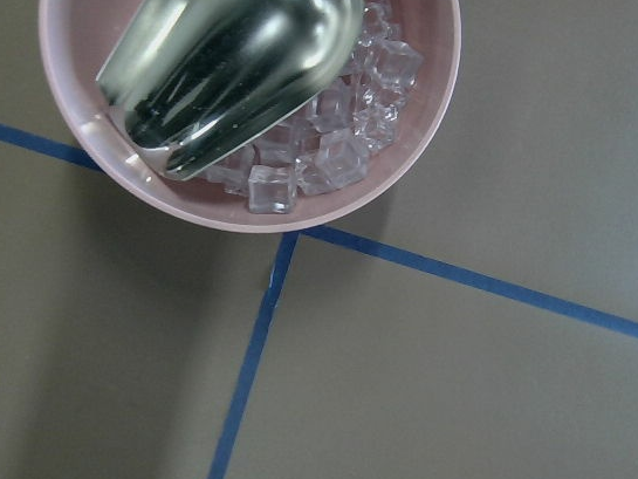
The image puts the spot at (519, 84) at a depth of 0.37 m.
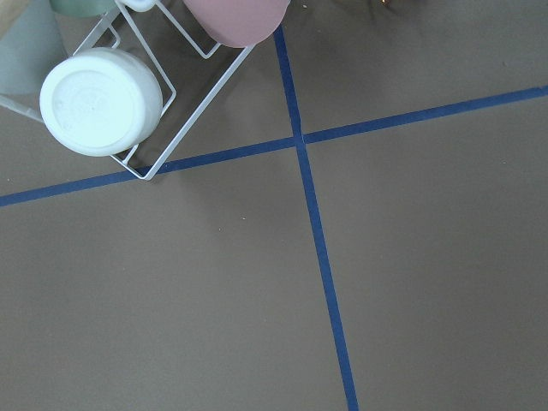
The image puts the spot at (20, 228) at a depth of 0.39 m.
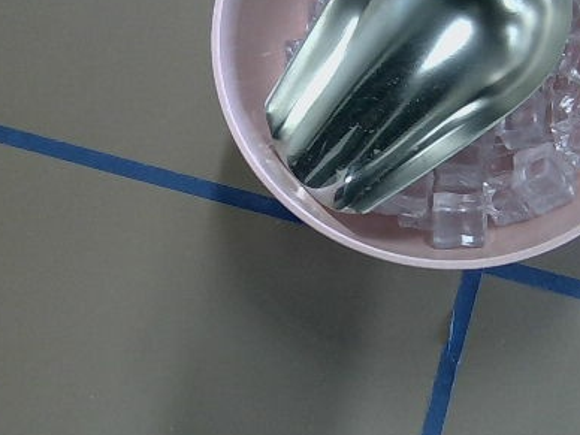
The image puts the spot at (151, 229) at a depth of 0.39 m.
